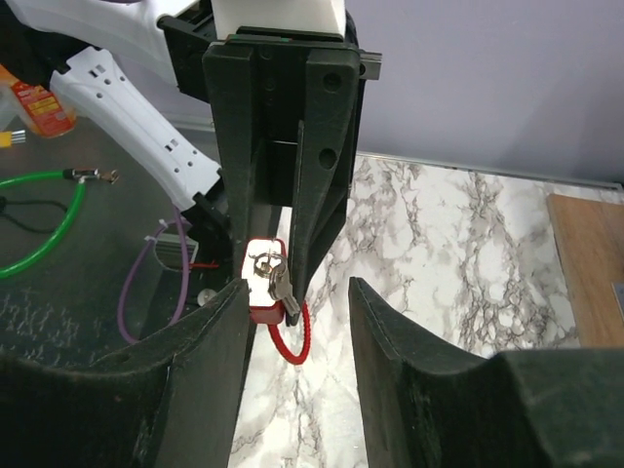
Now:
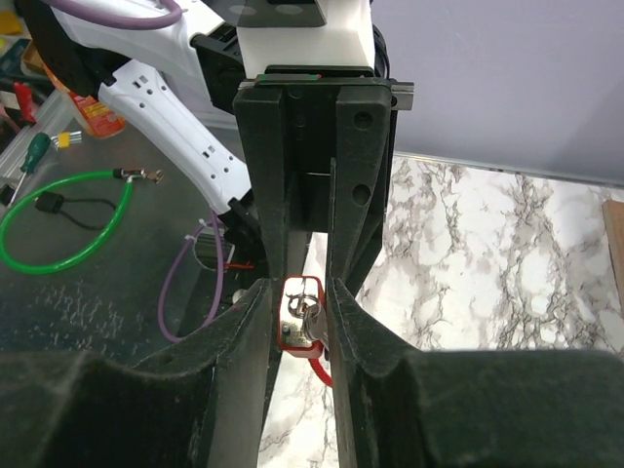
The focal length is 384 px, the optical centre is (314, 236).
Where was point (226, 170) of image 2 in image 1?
[190, 164]
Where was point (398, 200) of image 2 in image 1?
[360, 197]
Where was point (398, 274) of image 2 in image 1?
[363, 268]
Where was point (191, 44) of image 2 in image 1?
[158, 25]
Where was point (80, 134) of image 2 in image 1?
[24, 133]
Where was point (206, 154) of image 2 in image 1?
[168, 147]
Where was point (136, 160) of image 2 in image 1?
[88, 160]
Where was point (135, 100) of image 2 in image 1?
[91, 90]
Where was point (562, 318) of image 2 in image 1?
[517, 303]
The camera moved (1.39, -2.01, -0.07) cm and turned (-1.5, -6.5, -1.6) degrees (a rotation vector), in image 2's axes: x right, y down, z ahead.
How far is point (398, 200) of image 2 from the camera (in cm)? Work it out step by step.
Match in image 1: (360, 197)
Lens distortion: small
Without the rotation = (360, 197) rotated by (1.5, 6.5, 1.6) degrees = (406, 188)
Shift in y = 188 - 200 = -12 px
Pixels from centre = 188 - 236 = -48 px
Depth = (focal length * move down - pixels from centre * move ahead) / shift = (384 * (-2.01) - (-48) * (-0.07)) / (-12) = (-771.84 - 3.36) / (-12) = -775.2 / (-12) = 64.6 cm
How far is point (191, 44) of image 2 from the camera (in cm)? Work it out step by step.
Match in image 1: (158, 25)
Lens distortion: small
Without the rotation = (158, 25) rotated by (1.5, 6.5, 1.6) degrees = (211, 16)
Shift in y = 16 - 44 = -28 px
Pixels from centre = 16 - 236 = -220 px
Depth = (focal length * move down - pixels from centre * move ahead) / shift = (384 * (-2.01) - (-220) * (-0.07)) / (-28) = (-771.84 - 15.4) / (-28) = -787.24 / (-28) = 28.1 cm
